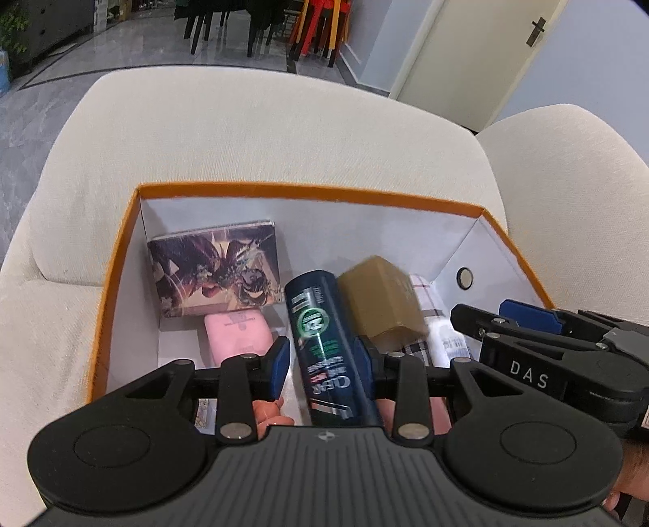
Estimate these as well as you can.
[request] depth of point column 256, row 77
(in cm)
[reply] 30.2 cm
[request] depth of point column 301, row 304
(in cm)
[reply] 19.7 cm
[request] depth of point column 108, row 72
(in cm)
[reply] 110.0 cm
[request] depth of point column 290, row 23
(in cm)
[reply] 167.4 cm
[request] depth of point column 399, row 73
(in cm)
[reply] 136.5 cm
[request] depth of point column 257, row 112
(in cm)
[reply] 27.7 cm
